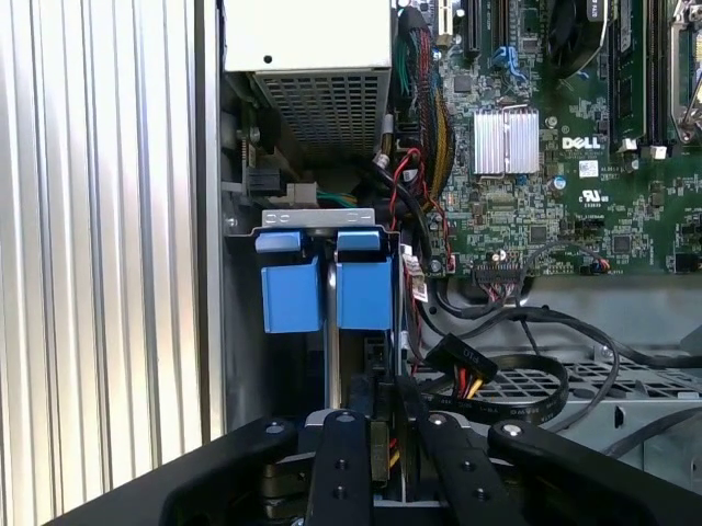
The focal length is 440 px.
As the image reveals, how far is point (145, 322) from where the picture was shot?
1.113 feet

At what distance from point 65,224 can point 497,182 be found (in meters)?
0.332

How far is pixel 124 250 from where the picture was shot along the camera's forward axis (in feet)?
1.108

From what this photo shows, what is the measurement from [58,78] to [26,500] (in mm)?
336

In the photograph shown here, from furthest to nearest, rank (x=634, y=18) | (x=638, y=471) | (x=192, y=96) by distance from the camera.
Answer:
(x=192, y=96) > (x=634, y=18) > (x=638, y=471)

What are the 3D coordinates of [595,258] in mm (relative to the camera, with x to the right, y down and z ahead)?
(170, -7, 301)

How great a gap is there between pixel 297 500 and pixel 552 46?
12.40 inches

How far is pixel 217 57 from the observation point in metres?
0.160

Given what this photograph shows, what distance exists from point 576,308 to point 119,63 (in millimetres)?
394

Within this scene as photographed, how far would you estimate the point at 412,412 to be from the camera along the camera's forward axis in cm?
12.1

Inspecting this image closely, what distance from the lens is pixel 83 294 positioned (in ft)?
1.115

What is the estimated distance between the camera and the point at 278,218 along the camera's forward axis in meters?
0.171

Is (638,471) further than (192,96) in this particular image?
No

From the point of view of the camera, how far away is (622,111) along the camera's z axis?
28.8cm

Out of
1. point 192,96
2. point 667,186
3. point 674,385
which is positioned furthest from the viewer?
point 192,96

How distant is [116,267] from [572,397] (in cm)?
32.9

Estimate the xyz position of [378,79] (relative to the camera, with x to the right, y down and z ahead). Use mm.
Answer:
(11, -75, 170)

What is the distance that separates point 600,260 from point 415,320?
15.1 centimetres

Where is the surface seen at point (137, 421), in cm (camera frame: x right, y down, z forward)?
(-17.0, 12.2, 34.1)

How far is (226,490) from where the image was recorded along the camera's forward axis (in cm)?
9.4

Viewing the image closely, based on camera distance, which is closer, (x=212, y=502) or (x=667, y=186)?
(x=212, y=502)

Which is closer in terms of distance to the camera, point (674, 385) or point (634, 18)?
point (674, 385)

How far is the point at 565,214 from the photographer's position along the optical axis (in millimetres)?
303
